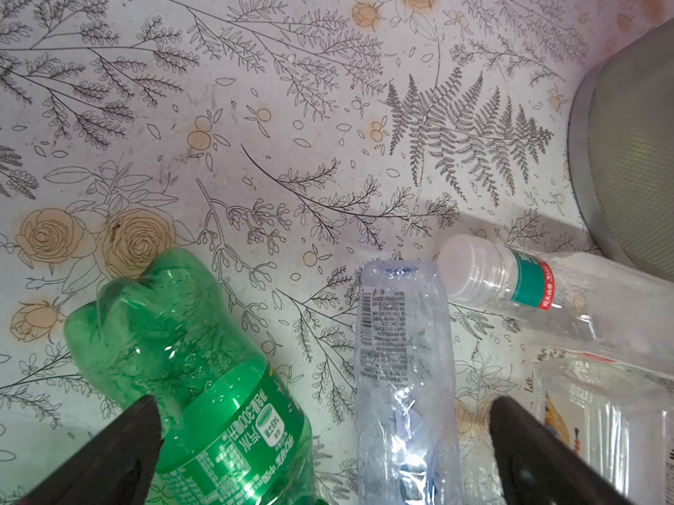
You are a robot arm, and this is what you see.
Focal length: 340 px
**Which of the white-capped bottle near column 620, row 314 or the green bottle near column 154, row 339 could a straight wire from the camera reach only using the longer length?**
The white-capped bottle.

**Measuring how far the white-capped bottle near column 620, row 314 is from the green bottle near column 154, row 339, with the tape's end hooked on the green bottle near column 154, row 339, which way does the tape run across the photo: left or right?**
Right.

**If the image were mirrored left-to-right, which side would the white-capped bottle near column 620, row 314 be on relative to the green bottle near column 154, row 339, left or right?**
Left.

